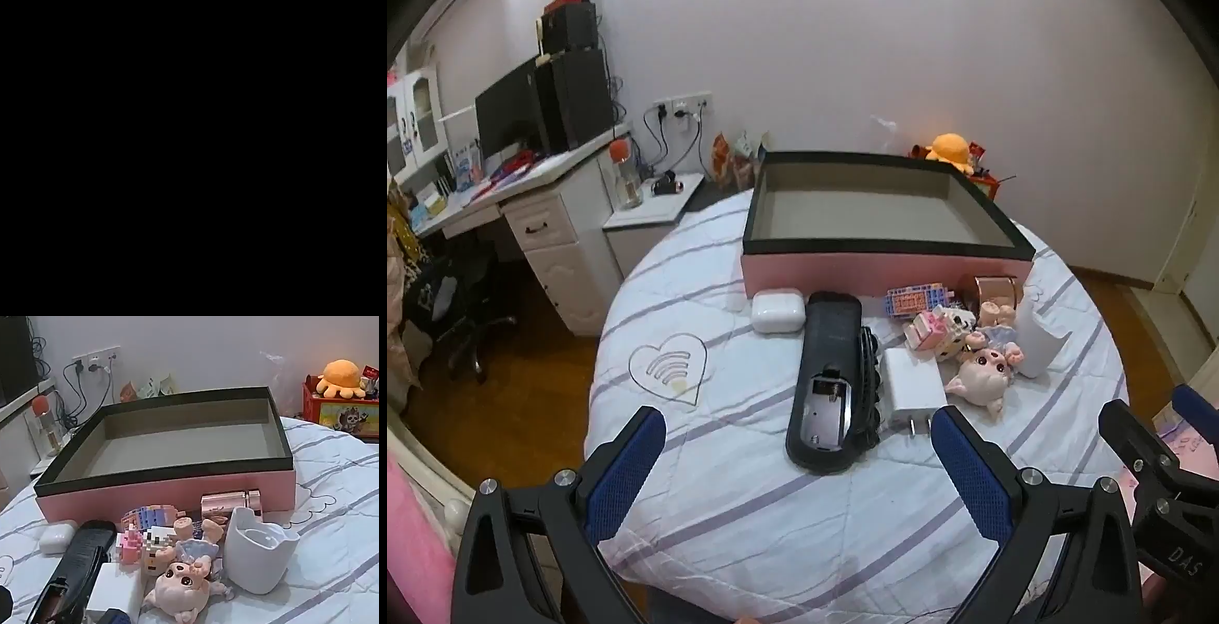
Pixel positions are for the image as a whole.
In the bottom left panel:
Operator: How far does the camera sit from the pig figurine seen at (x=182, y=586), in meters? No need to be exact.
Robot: 0.20 meters
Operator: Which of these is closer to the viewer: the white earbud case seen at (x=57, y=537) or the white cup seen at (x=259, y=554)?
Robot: The white cup
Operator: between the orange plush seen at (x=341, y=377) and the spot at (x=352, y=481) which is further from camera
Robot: The orange plush seen at (x=341, y=377)
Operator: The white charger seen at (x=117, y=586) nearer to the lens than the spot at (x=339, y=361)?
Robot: Yes
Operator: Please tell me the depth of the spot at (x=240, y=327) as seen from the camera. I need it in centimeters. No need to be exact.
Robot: 115 centimeters
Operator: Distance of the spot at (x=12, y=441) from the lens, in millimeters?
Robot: 1085 millimeters
